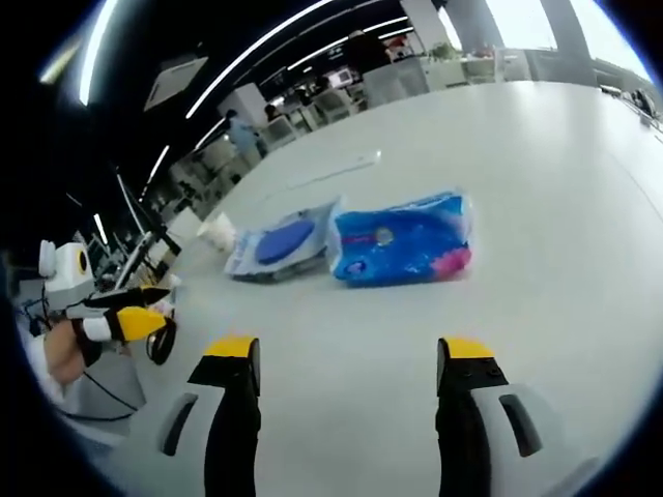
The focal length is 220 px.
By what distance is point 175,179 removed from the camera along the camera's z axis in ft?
12.464

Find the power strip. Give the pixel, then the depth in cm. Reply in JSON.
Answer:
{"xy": [332, 171], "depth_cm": 44.3}

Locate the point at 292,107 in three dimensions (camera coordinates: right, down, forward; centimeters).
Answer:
(-83.2, -221.9, 302.4)

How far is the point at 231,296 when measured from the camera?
29.3 cm

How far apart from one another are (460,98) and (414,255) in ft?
2.062

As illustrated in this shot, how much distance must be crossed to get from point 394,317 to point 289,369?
0.344ft

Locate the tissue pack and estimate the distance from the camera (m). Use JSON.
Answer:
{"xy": [404, 240], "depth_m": 0.205}

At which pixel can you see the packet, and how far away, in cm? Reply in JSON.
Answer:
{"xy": [283, 245], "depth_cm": 28.9}

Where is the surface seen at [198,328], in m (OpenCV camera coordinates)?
(-0.233, 0.138, 0.276)

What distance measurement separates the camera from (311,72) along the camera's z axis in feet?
8.661

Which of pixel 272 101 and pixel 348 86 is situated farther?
pixel 272 101

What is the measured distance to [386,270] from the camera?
19.2cm

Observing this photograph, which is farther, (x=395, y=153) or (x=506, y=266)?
(x=395, y=153)

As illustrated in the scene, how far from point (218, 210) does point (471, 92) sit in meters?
1.036

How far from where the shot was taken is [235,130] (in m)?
3.065

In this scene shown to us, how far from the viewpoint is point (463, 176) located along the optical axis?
24.6 centimetres

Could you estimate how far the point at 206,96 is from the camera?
321.9 cm

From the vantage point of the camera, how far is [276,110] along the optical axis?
8.810ft

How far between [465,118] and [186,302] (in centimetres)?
72.0

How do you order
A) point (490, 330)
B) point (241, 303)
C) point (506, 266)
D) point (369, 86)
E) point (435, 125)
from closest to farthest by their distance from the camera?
point (490, 330), point (506, 266), point (241, 303), point (435, 125), point (369, 86)
